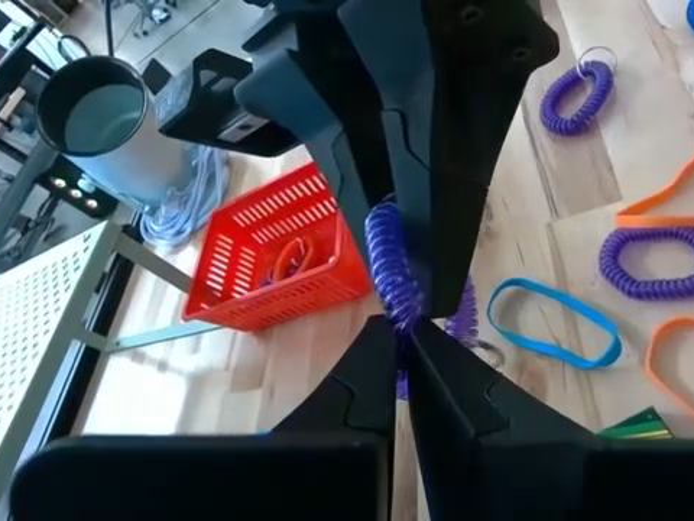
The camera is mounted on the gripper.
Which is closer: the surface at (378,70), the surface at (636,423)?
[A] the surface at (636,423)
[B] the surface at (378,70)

[B] the surface at (378,70)

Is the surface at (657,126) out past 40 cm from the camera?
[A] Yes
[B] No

[B] No

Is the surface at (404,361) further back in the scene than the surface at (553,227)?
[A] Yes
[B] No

[B] No

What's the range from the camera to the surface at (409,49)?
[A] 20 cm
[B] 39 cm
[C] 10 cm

[C] 10 cm

